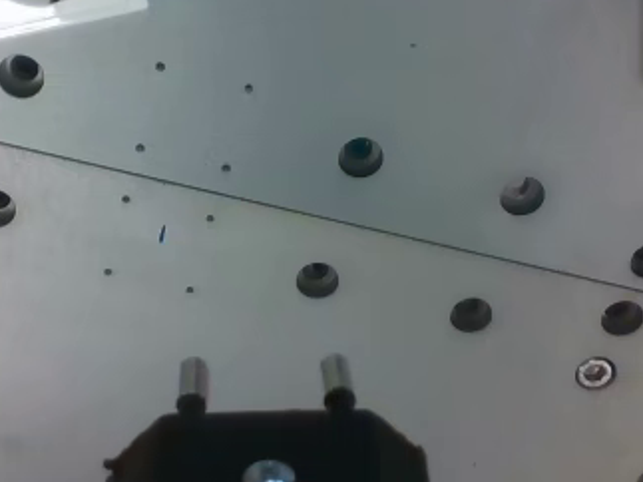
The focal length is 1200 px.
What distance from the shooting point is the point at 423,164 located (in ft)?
1.63

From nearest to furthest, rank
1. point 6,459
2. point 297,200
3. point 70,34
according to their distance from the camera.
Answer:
point 70,34
point 297,200
point 6,459

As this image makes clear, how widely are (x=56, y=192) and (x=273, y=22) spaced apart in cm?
11.4

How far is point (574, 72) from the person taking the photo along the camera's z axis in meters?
0.48

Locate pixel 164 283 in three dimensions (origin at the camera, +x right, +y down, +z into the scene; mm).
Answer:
(-67, 18, 517)

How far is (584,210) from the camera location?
514mm

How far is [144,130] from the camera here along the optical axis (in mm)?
481

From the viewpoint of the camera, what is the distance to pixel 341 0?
0.46 metres

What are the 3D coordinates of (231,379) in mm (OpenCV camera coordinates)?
(-40, 62, 543)

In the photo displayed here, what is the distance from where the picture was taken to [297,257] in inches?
20.28

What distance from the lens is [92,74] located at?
18.43 inches

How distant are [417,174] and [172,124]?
4.02 inches

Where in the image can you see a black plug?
[265,467]

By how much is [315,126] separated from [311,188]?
2.8 cm

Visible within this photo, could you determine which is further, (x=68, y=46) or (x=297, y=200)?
(x=297, y=200)

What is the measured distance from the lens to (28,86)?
1.562ft

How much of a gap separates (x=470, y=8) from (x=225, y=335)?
0.17 meters

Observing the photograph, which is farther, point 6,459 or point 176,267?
point 6,459
